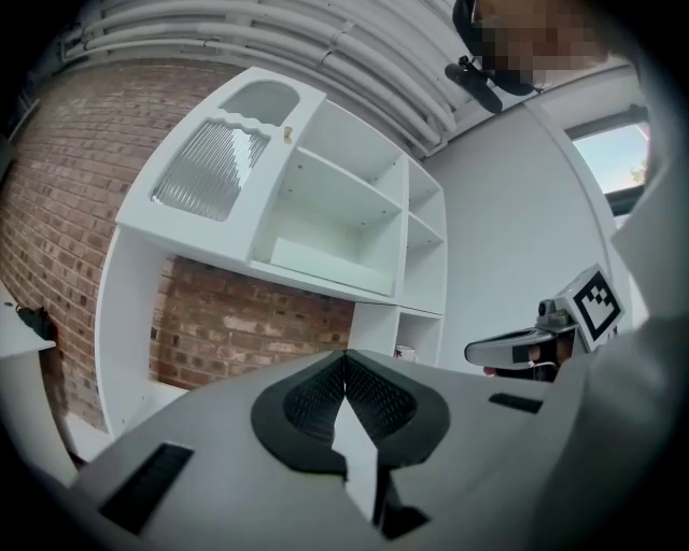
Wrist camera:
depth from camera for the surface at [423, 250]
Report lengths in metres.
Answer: approx. 0.732 m
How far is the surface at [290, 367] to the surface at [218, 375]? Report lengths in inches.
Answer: approx. 25.5 in
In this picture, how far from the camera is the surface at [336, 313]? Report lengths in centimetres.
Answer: approx. 70.0 cm
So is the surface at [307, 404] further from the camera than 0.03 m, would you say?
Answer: yep
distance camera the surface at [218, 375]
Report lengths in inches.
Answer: approx. 17.3 in
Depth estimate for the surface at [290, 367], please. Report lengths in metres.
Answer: approx. 0.074 m
